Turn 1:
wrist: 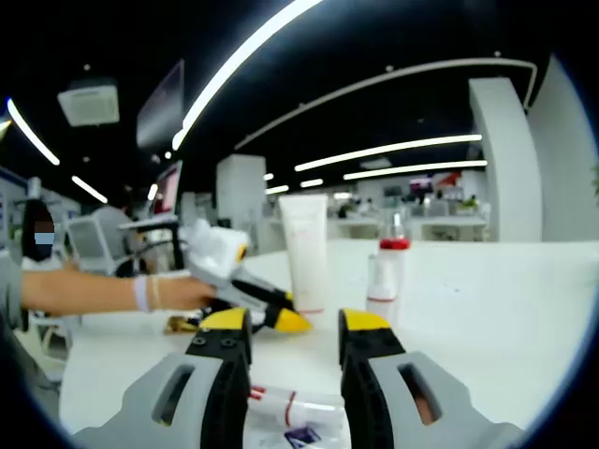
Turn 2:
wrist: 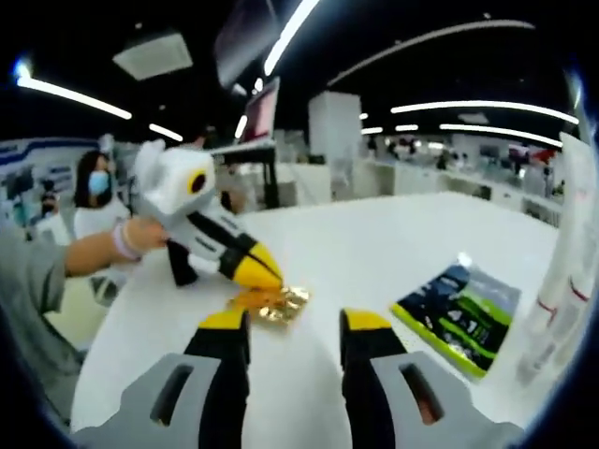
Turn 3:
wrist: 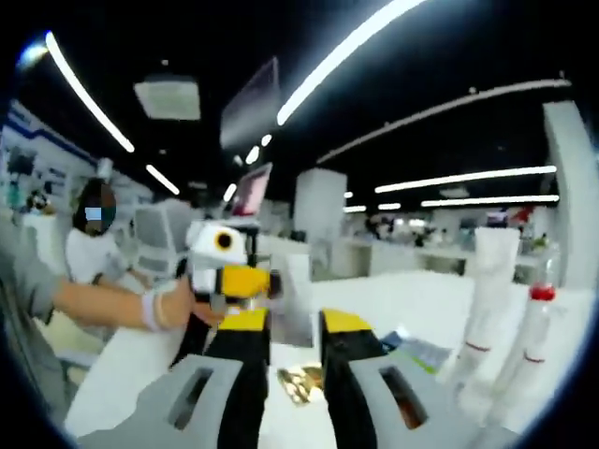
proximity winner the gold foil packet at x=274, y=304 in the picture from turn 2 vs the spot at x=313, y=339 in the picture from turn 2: spot at x=313, y=339 in the picture from turn 2
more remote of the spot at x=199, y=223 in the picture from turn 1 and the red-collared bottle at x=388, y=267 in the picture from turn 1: spot at x=199, y=223 in the picture from turn 1
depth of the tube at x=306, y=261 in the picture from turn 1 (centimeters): 25
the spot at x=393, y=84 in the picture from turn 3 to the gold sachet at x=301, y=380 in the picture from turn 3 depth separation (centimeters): 166
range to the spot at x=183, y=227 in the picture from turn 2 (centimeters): 18
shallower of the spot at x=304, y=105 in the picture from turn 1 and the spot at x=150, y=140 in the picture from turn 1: spot at x=150, y=140 in the picture from turn 1
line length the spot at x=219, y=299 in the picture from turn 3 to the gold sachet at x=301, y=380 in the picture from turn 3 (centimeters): 14
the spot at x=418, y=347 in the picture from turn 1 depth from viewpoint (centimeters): 17
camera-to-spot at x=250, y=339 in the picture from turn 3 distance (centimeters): 7
